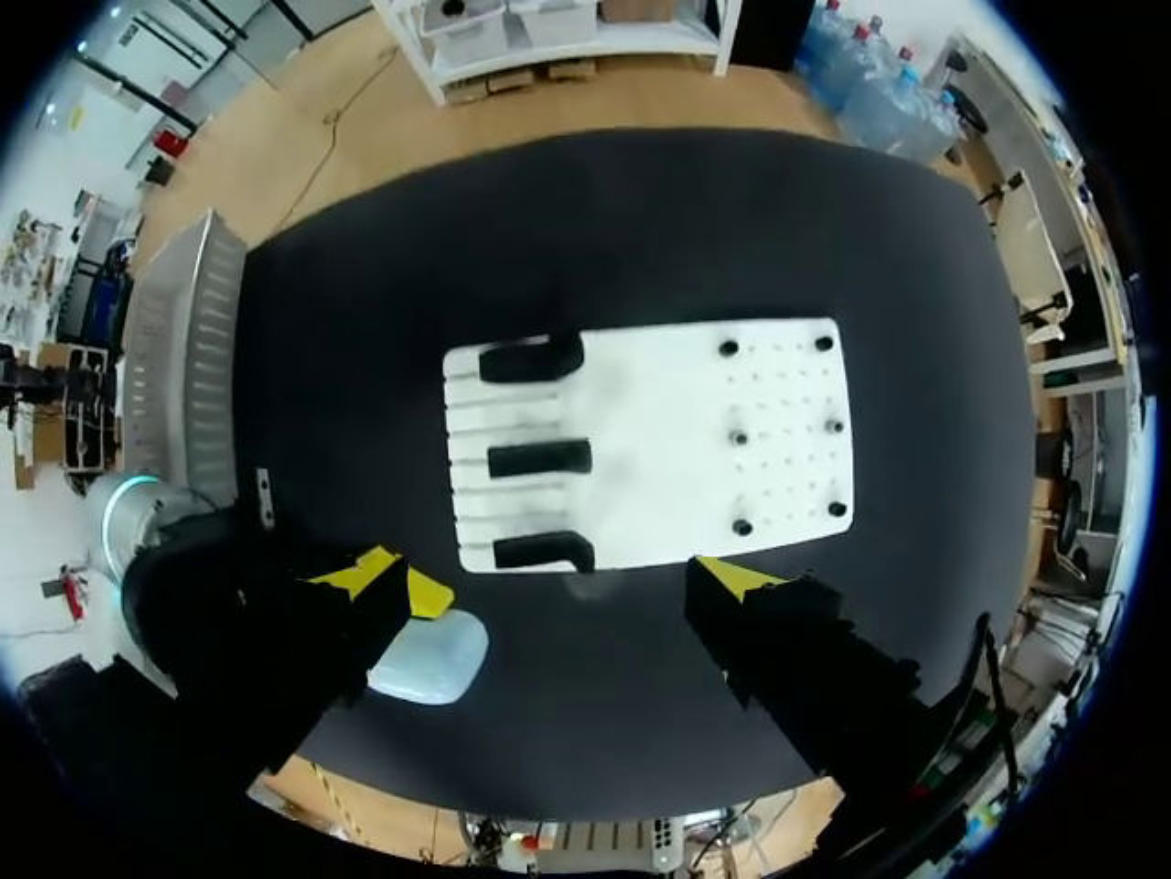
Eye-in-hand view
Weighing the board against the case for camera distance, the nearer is the case.
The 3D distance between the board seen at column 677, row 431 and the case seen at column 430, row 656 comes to 19.6 centimetres.
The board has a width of 16.1 centimetres.
